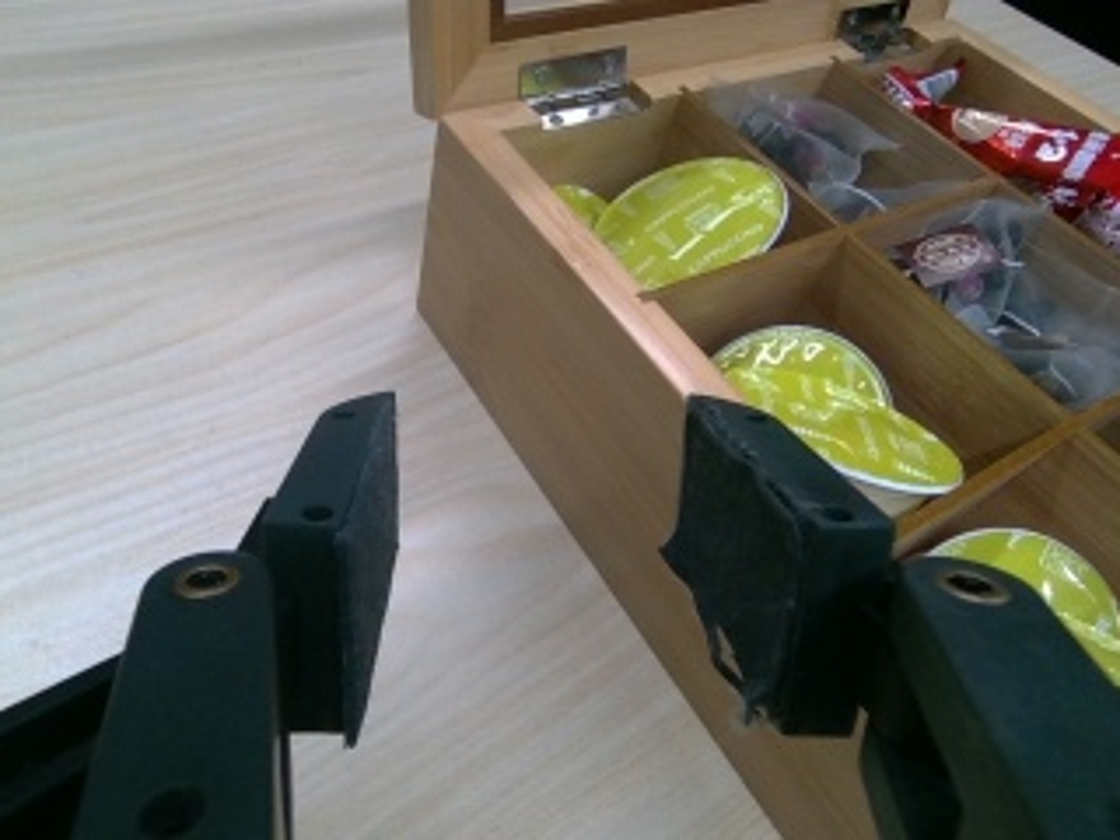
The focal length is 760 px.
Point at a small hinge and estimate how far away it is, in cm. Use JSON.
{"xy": [575, 89], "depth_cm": 22.2}
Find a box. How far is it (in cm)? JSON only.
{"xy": [582, 348], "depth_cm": 18.1}
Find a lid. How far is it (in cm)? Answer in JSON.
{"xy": [474, 36], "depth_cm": 20.0}
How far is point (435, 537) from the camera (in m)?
0.211
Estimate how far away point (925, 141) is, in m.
0.237
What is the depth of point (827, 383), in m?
0.189
